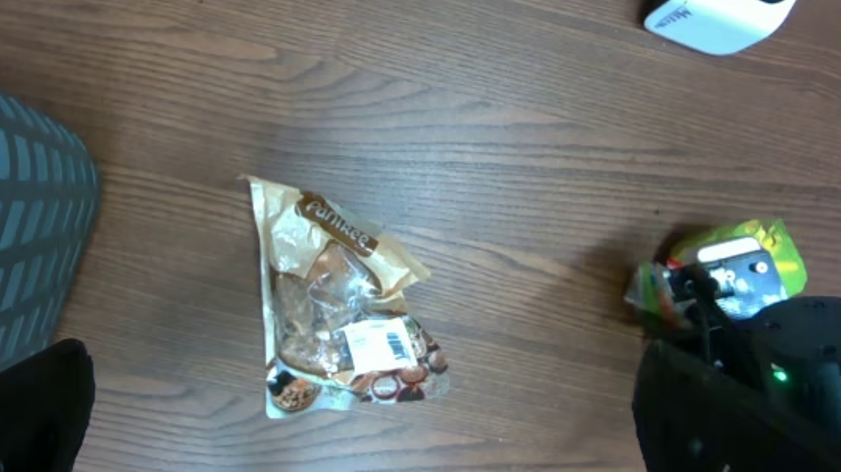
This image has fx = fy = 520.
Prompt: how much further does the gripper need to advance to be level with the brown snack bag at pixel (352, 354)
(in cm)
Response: Approximately 22.6 cm.

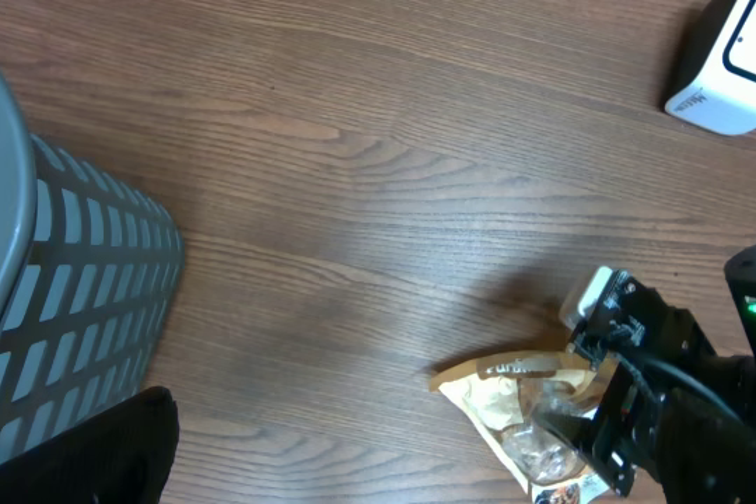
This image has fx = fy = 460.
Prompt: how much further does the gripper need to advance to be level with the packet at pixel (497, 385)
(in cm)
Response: Approximately 24.4 cm.

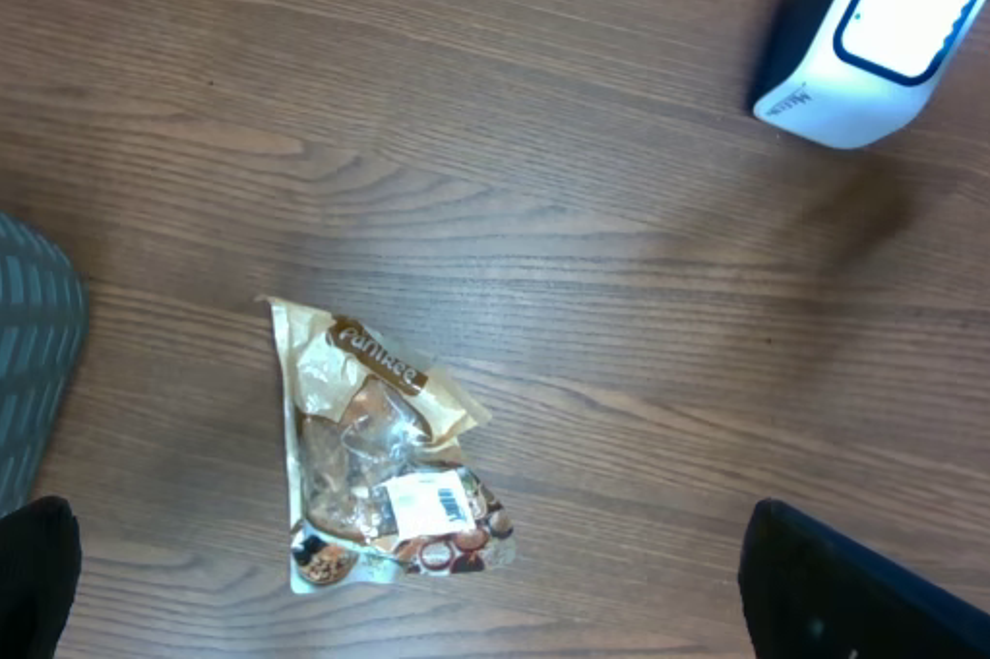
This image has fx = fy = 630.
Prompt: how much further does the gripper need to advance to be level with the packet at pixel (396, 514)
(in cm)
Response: Approximately 24.8 cm.

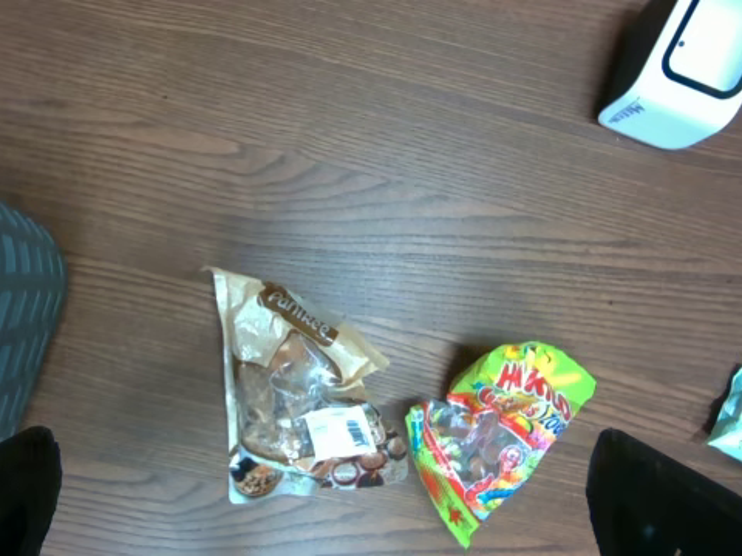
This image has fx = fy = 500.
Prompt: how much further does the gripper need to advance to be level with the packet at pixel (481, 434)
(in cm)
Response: Approximately 23.5 cm.

